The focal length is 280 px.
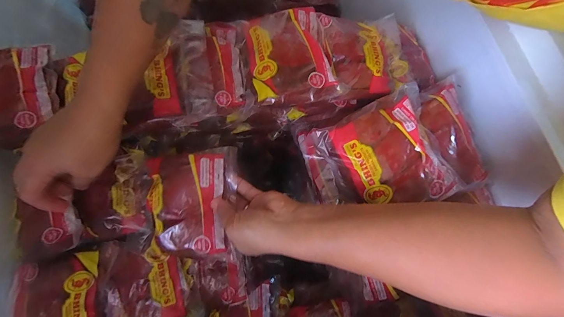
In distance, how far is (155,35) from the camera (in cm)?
26.5

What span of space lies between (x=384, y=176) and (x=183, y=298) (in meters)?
0.297

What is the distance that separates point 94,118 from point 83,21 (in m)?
0.549

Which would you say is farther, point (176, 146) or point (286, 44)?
point (176, 146)

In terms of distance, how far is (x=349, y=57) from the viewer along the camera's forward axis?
363mm

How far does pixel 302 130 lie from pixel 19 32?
0.487 meters

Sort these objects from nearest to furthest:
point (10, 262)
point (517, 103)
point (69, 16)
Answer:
1. point (517, 103)
2. point (10, 262)
3. point (69, 16)

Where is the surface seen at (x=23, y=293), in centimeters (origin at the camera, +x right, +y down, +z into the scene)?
(-31.4, 16.4, 34.1)

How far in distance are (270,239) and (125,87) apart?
0.670 feet

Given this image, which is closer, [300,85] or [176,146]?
[300,85]

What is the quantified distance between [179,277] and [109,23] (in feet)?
0.993

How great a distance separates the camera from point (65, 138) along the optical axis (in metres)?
0.250

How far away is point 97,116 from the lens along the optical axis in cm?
26.0

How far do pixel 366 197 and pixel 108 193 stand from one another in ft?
1.063

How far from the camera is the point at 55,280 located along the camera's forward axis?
0.346m

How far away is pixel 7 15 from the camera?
0.435 m

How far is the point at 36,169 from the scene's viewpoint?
256 millimetres

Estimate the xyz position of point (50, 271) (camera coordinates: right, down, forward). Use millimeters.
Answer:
(-288, 141, 349)

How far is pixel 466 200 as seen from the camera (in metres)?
0.366

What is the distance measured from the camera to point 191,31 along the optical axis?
1.169ft

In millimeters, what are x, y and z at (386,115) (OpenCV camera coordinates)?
(120, -50, 321)

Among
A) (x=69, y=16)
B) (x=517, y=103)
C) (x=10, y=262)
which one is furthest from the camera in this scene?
(x=69, y=16)
